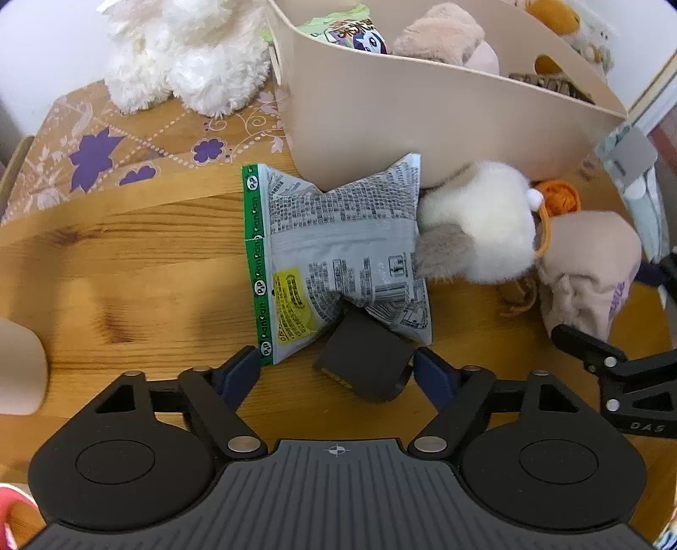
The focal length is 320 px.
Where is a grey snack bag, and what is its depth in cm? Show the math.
Pixel: (339, 250)
Endpoints: (248, 265), (412, 255)
Size in the image = sqrt((412 - 248)^2 + (265 - 255)^2) = 164 px
True size: about 7.8 cm
Distance from the camera = focal length * true size / size in the image = 320 * 7.8 / 164 = 15.2 cm
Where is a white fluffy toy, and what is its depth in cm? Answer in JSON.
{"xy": [186, 55], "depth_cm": 16.7}
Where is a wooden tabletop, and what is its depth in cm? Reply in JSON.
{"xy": [140, 271], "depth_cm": 17.9}
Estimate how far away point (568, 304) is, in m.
0.159
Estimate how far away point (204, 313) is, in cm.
17.8
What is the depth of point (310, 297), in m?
0.153
